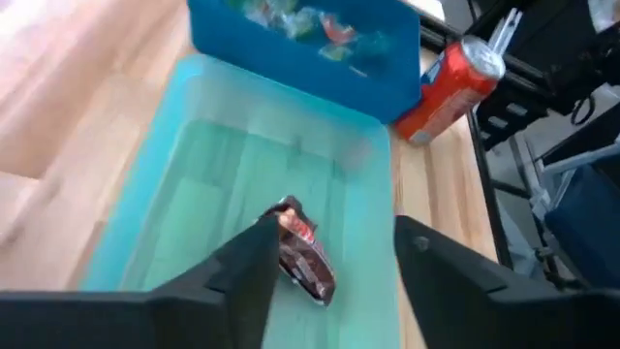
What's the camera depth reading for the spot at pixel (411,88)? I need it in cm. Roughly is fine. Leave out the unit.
35

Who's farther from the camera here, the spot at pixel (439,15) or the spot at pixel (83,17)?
spot at pixel (439,15)

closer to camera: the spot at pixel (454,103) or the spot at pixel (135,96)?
spot at pixel (135,96)

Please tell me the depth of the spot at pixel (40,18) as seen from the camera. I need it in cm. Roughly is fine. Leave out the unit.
28

